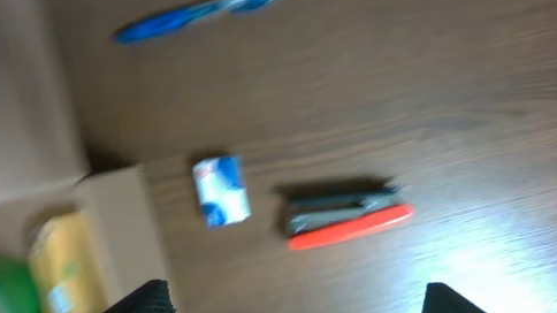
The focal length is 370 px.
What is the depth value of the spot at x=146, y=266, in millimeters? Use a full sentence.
Measured from the camera, the spot at x=146, y=266 is 286 mm away.
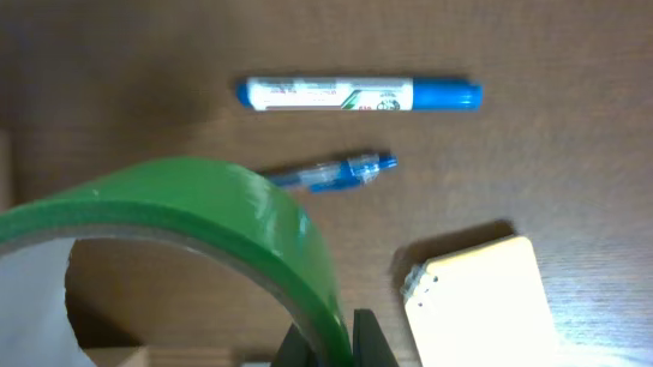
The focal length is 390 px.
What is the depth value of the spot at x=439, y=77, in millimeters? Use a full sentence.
Measured from the camera, the spot at x=439, y=77 is 230 mm away.
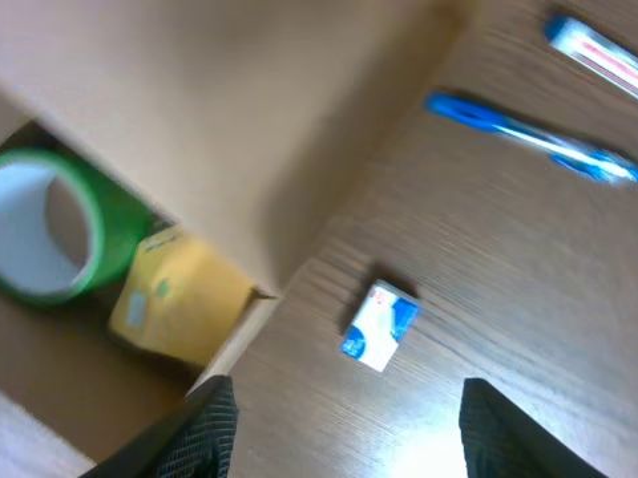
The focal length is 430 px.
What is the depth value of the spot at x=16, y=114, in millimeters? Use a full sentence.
Measured from the camera, the spot at x=16, y=114 is 271 mm away.
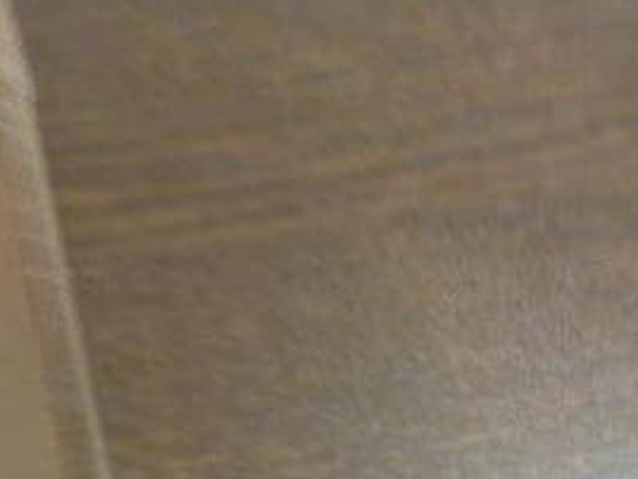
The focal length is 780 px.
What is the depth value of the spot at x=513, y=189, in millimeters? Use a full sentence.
Measured from the camera, the spot at x=513, y=189 is 233 mm away.
